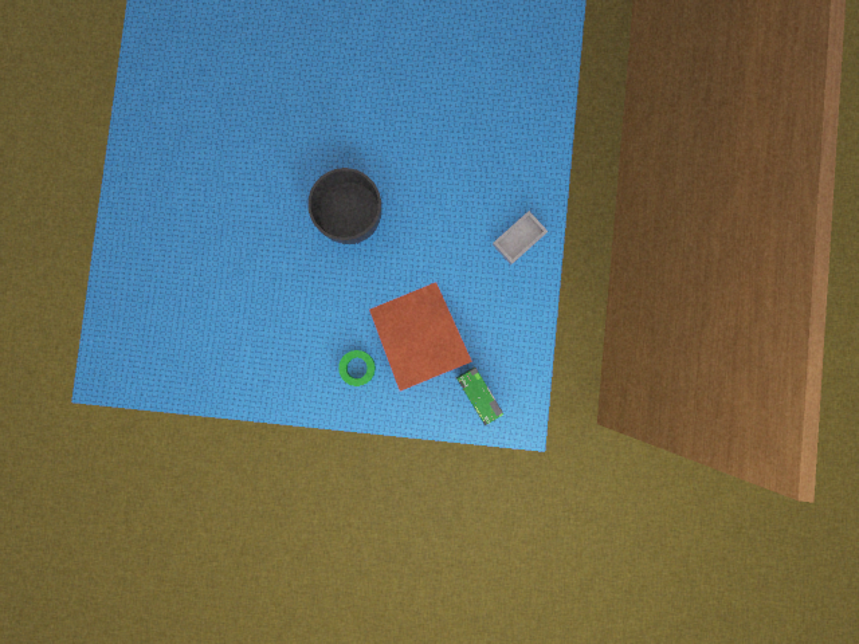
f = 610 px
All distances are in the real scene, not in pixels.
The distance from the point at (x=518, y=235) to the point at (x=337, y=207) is 0.285 meters.
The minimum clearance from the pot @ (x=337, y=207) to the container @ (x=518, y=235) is 0.176 meters.
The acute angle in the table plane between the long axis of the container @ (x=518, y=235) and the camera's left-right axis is 42°.
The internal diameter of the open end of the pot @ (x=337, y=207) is 0.100 meters.
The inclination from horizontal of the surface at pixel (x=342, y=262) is 0°.
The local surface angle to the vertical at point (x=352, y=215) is 90°.
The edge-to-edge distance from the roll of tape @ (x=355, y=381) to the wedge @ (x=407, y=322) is 0.023 meters.
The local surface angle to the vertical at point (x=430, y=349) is 65°.
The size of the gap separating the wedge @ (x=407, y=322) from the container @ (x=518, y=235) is 0.105 meters.
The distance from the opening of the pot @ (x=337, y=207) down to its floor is 0.050 meters.
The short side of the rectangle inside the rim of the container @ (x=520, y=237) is 0.034 meters.
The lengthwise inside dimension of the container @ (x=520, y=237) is 0.065 meters.
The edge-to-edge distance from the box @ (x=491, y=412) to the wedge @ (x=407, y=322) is 0.010 meters.
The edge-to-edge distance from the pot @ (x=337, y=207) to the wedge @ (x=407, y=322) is 0.101 meters.
